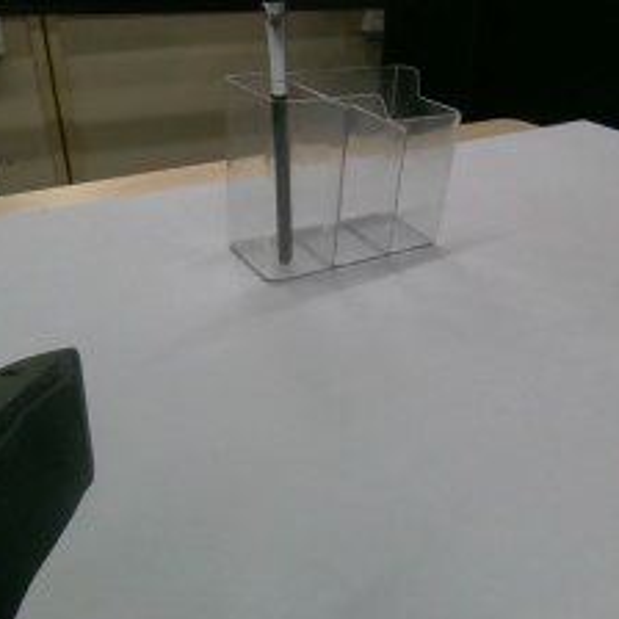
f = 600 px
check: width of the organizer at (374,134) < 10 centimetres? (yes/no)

no

